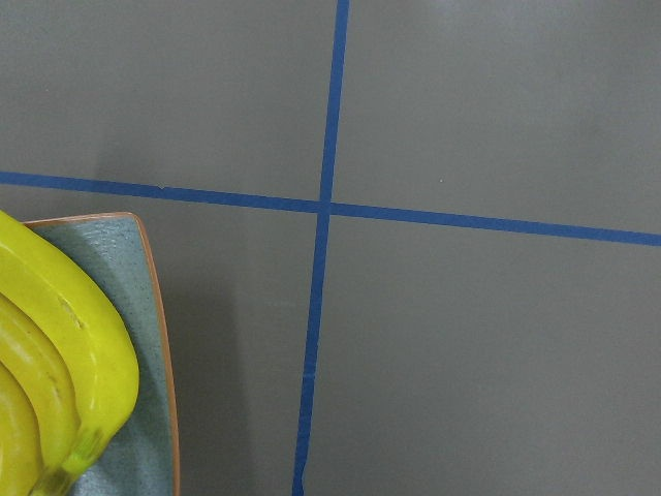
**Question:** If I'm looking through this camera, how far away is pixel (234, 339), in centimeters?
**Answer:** The camera is 39.2 centimeters from pixel (234, 339).

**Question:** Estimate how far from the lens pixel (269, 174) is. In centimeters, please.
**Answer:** I'd estimate 40.0 centimeters.

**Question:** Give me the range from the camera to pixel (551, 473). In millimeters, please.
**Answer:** It's 398 millimeters away.

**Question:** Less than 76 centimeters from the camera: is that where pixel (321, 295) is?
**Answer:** Yep.

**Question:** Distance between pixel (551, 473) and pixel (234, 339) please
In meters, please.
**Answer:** Straight line: 0.285 meters.

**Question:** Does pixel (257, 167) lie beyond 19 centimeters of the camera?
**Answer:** Yep.

